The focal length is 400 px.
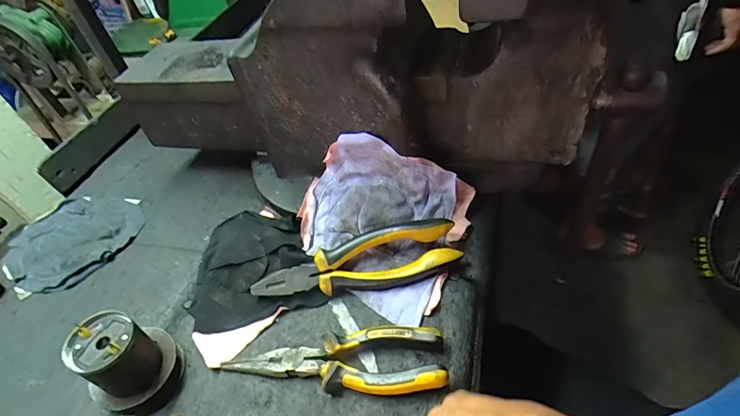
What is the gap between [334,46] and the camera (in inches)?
13.15

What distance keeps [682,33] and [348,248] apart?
82.4 cm

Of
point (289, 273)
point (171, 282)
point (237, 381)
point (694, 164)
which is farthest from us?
point (694, 164)

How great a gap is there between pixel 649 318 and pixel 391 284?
122.6cm

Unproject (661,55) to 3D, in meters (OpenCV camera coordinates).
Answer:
(0.697, -0.366, 0.964)

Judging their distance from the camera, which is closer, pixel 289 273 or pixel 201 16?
pixel 289 273

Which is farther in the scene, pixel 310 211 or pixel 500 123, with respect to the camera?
pixel 310 211

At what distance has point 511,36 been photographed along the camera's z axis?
0.307 metres

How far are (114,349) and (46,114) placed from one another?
861 millimetres

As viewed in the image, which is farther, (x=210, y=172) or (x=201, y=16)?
(x=201, y=16)

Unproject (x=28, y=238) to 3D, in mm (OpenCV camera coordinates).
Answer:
(-440, 40, 508)

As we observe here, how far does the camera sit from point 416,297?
37.3cm

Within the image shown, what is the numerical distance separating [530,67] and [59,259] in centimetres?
55.6

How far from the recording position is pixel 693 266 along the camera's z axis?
1.222 metres

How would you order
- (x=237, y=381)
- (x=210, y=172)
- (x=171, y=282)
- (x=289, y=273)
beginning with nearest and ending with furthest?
(x=237, y=381) < (x=289, y=273) < (x=171, y=282) < (x=210, y=172)

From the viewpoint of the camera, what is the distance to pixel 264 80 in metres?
0.384

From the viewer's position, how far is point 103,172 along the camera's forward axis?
1.995 feet

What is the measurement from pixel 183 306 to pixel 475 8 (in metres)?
0.387

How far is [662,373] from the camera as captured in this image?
41.49 inches

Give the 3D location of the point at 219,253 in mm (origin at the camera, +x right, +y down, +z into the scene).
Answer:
(-162, 49, 425)

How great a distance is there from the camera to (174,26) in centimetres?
113.5

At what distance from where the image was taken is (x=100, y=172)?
610 mm

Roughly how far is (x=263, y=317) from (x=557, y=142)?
0.327m
